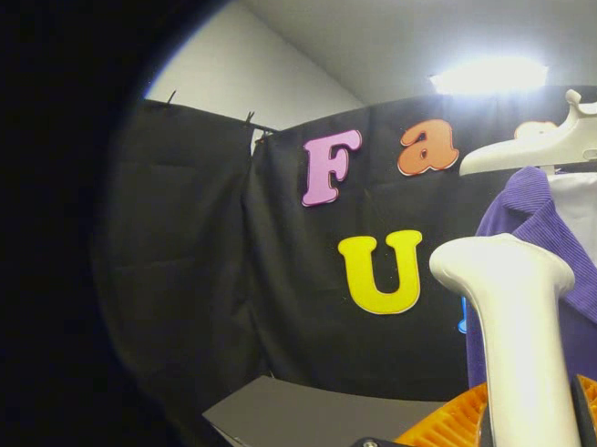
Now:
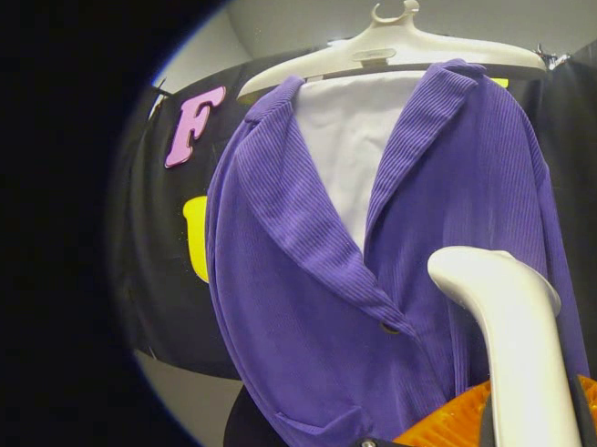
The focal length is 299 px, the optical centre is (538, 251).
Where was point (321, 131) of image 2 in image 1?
[579, 221]
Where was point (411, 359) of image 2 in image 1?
out of view
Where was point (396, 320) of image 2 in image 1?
out of view
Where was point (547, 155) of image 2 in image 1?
out of view
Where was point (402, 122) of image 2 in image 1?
out of view
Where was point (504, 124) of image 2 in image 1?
out of view
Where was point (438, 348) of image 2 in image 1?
out of view
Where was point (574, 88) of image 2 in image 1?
out of view
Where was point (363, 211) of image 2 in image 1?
out of view
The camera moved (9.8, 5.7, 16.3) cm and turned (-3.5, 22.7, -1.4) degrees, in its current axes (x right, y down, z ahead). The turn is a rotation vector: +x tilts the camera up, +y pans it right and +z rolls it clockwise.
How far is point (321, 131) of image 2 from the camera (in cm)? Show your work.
Match in image 1: (579, 221)
Lens distortion: too large to triangulate
Estimated depth ≈ 19.1 cm
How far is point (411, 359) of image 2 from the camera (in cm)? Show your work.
Match in image 1: out of view, so can't triangulate
Estimated depth ≈ 21.0 cm
